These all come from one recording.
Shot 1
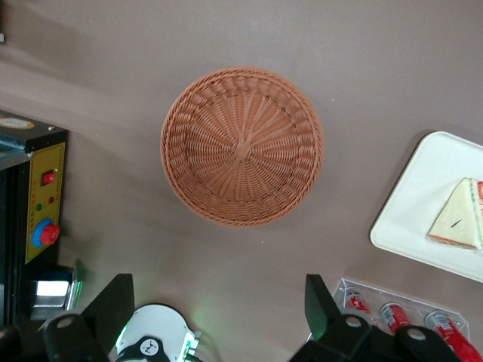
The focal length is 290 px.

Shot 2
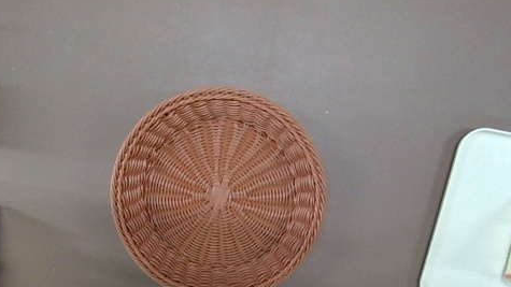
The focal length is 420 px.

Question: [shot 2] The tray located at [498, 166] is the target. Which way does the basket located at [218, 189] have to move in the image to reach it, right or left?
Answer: right

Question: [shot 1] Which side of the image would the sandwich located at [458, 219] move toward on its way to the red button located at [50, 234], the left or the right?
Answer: left

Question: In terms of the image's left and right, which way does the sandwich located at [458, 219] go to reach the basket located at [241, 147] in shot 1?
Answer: left

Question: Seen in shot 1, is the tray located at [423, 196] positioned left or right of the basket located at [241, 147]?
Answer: right

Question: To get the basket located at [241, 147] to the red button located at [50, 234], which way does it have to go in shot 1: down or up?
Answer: down

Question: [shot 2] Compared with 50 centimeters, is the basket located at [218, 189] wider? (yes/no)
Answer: no

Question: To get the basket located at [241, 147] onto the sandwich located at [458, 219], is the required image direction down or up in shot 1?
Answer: down

